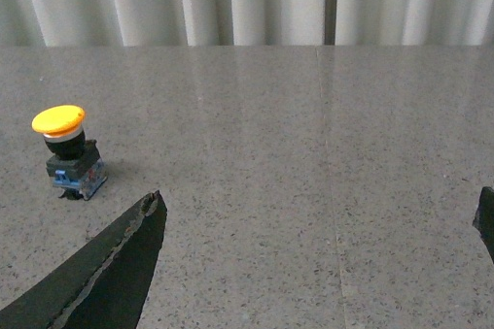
**Question:** Where's the yellow-capped push-button relative to the claw, left or right? Format: JSON
**Answer:** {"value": "left"}

**Question:** Approach-axis distance from fingertips to the yellow-capped push-button, please. I need it in m. Format: JSON
**Answer:** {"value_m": 0.182}

